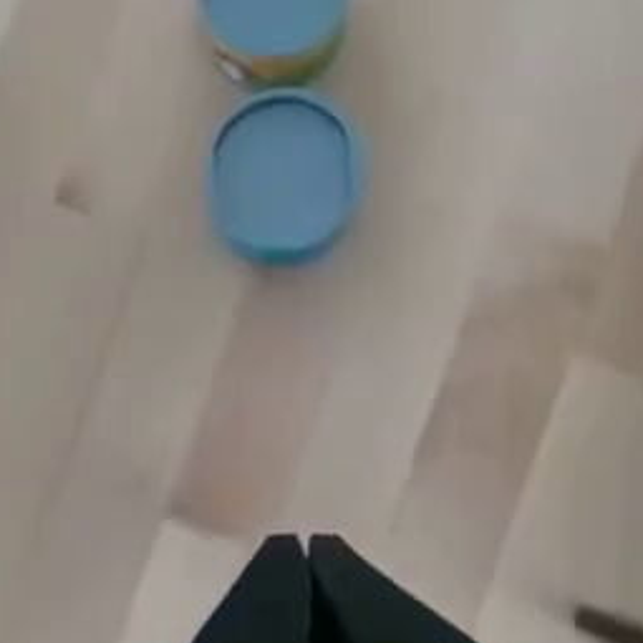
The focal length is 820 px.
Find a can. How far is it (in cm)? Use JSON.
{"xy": [276, 34], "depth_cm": 33.5}
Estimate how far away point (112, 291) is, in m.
0.364
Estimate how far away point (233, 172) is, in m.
0.328
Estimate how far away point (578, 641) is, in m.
0.347
